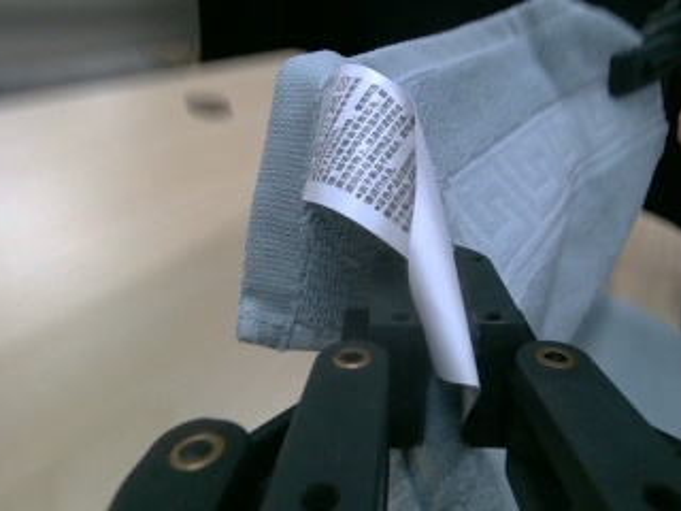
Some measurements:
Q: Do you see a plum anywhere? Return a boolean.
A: false
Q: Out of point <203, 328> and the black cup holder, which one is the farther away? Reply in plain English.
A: I don't see the black cup holder anywhere in the frame.
Q: What is the distance between the camera and the white care label? Reply in plain English.
A: 0.108 m from the camera.
